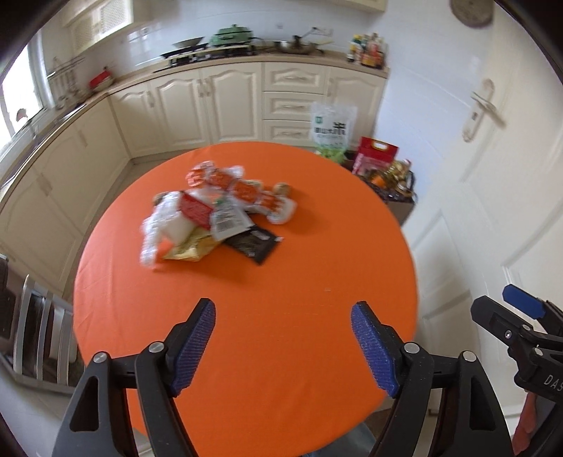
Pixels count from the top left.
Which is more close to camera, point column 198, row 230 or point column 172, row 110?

Point column 198, row 230.

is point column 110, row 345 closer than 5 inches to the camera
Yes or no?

No.

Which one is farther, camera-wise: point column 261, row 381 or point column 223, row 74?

Point column 223, row 74.

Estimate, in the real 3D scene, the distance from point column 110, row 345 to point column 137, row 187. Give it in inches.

12.7 inches.

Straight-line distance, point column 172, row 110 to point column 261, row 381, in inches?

75.1 inches.

